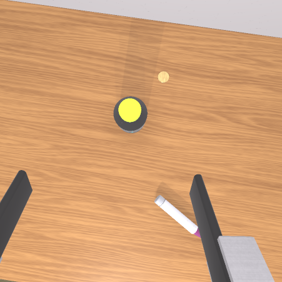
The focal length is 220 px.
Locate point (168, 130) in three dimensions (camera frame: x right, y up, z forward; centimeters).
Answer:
(5.0, 1.9, 40.1)

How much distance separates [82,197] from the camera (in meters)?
0.40

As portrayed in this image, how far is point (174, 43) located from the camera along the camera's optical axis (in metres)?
0.41

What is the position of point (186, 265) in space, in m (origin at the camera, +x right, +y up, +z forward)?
(0.081, -0.224, 0.398)

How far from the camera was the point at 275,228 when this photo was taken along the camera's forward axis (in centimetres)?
40.3

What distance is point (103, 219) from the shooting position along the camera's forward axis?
39.5 centimetres

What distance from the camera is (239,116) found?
1.329 feet

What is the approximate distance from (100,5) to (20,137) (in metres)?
0.48

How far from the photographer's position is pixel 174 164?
1.314 ft

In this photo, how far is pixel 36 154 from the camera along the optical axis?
394 mm

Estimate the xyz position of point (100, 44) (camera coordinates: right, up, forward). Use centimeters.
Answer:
(-7.4, 17.6, 40.1)

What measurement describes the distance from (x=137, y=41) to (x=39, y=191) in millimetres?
324

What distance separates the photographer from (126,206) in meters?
0.40

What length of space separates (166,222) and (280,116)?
0.912 feet

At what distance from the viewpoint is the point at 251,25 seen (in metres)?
0.66
